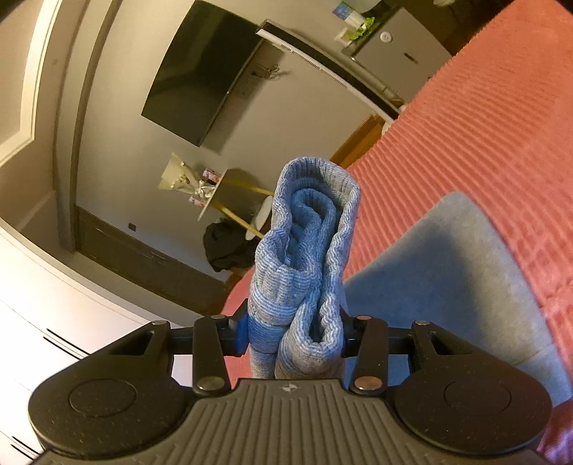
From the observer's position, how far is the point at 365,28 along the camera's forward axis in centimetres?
97.2

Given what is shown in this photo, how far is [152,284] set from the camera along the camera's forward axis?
3.038 meters

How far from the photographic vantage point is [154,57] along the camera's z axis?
136.4 centimetres

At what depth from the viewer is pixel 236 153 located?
6.359ft

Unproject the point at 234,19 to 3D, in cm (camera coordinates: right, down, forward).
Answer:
(-35.5, -137.3, 116.7)

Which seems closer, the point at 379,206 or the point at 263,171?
the point at 379,206

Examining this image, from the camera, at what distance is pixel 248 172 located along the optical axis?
6.701 ft

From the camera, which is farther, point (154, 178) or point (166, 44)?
point (154, 178)

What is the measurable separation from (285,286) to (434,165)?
1.199 feet

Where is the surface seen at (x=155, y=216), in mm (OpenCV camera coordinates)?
(-1344, -264, 2375)

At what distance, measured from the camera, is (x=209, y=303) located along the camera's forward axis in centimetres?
306.6

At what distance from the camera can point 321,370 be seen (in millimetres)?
93

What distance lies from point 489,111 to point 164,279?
330.1cm

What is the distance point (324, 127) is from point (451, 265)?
173.9cm

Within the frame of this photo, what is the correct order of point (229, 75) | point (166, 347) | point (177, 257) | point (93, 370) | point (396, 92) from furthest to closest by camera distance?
point (177, 257), point (229, 75), point (396, 92), point (166, 347), point (93, 370)

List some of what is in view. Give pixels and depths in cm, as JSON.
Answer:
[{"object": "pants", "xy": [448, 286], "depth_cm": 21.4}, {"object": "bedspread", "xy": [484, 143], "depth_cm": 27.6}, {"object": "dark low cabinet", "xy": [143, 265], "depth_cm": 282.3}, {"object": "wall-mounted TV", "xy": [201, 82], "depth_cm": 147.4}, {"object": "gold-legged table", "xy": [236, 219], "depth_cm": 192.7}]

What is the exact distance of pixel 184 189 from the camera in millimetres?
1814

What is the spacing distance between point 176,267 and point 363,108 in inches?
96.31
